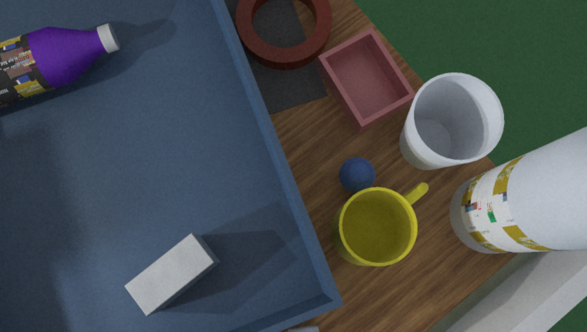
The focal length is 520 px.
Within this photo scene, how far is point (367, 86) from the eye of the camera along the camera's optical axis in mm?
610

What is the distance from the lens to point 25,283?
562mm

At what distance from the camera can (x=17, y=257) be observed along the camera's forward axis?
56.7 cm

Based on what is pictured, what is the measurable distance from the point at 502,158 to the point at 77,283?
113.9 cm

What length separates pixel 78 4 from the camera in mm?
622

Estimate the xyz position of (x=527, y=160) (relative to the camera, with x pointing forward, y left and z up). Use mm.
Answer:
(420, -189, 5)

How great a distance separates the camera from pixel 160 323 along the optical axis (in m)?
0.557

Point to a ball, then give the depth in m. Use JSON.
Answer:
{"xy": [356, 174], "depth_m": 0.556}

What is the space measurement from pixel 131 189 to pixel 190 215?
0.073m

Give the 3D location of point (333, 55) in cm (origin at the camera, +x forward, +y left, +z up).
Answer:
(58.9, -4.5, 12.5)

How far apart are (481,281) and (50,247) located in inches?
18.67

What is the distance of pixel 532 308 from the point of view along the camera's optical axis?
47.3 cm

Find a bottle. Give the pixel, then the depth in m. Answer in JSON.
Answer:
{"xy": [49, 59], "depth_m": 0.547}

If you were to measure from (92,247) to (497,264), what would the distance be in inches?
17.60

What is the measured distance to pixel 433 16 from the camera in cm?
144.7

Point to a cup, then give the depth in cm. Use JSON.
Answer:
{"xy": [451, 122], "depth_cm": 58.5}

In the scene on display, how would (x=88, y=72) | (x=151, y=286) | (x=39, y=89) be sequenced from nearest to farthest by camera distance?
(x=151, y=286) < (x=39, y=89) < (x=88, y=72)

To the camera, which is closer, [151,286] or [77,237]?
[151,286]

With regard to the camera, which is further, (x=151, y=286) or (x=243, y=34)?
(x=243, y=34)

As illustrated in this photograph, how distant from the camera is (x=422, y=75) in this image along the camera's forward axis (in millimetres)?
1414
